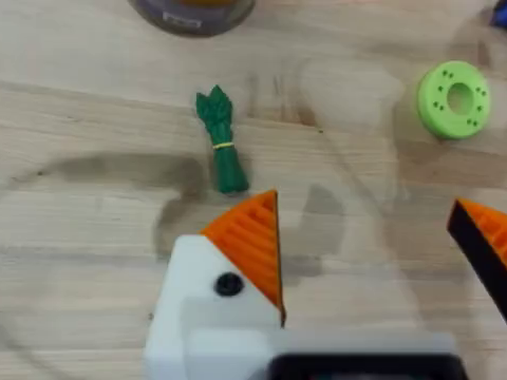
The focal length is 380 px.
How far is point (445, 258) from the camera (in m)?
0.457
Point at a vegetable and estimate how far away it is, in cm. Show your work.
Pixel: (220, 153)
Edges: (210, 91), (235, 192)
Size in the image = sqrt((235 - 210)^2 + (192 - 91)^2) = 104 px
Real size ≈ 9.7 cm
Depth = focal length * real size / size in the image = 380 * 9.7 / 104 = 35.4 cm
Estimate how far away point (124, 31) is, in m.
0.356
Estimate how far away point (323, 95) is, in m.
0.413
